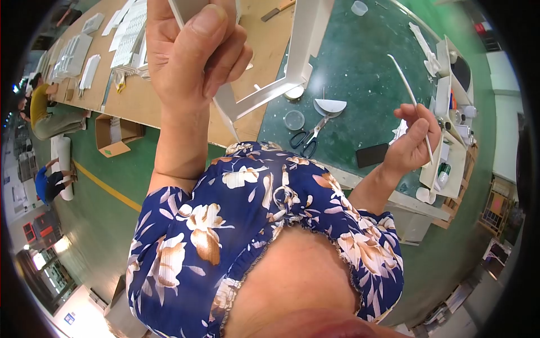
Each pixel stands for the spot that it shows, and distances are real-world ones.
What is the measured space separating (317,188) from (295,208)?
0.06 metres

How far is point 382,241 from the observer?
0.20 meters

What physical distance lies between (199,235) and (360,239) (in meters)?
0.20

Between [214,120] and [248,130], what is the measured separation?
134 mm

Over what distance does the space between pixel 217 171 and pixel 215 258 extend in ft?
0.39

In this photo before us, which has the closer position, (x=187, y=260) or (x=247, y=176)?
(x=187, y=260)

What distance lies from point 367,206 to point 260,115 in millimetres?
432

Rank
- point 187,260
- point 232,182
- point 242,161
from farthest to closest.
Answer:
point 242,161, point 232,182, point 187,260

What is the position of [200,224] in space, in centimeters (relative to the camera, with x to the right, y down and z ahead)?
(-7.0, 5.8, 16.7)

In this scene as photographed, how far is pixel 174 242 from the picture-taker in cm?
14.6

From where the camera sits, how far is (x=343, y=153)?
0.58m

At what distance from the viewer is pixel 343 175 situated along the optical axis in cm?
59.8

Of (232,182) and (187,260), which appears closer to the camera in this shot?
(187,260)

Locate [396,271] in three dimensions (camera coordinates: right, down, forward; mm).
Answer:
(175, 137, 152)

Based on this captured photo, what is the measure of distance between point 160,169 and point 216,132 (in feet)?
1.29

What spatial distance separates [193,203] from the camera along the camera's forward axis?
19.9 cm

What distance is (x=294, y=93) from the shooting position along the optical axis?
52.1 cm

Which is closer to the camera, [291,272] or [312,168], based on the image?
[291,272]

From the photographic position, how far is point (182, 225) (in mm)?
164

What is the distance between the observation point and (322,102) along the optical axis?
0.52 meters

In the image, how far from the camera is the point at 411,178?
1.983 ft

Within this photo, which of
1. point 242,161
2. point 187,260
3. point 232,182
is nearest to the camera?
point 187,260

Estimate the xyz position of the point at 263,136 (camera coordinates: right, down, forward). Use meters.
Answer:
(-0.012, -0.112, 0.586)
